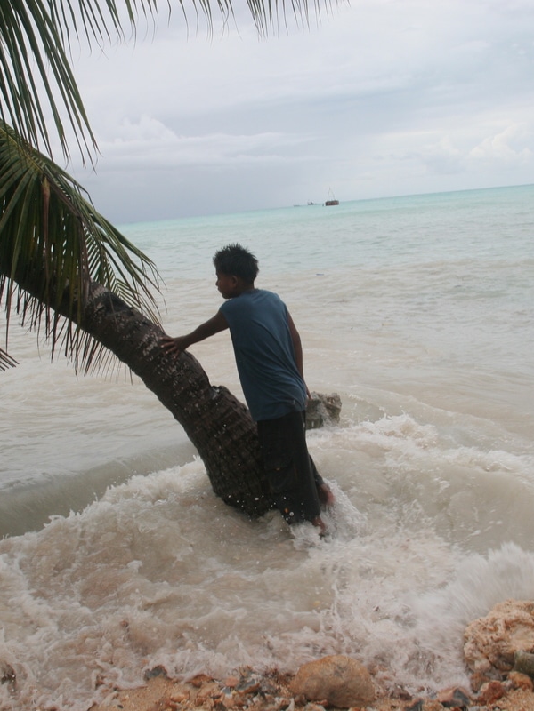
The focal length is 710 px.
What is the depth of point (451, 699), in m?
3.010
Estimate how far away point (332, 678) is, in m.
3.031
